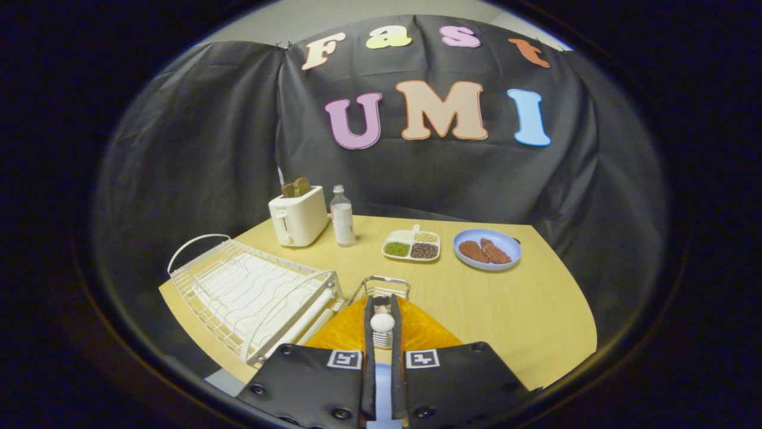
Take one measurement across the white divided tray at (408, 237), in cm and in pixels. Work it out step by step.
True span ≈ 15.6 cm
Edge pixels: (386, 239), (440, 245)
Span in the image = √((440 - 386)² + (245 - 239)²) = 54 px
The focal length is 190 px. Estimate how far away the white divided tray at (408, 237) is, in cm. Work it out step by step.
Depth = focal length × true span / span in the image = 190 × 15.6 / 54 = 54.9 cm
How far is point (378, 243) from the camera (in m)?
0.569
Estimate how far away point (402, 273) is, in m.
0.435
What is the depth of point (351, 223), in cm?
54.7
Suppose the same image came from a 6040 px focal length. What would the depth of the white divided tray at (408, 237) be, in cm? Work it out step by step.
Depth = focal length × true span / span in the image = 6040 × 15.6 / 54 = 1744.9 cm
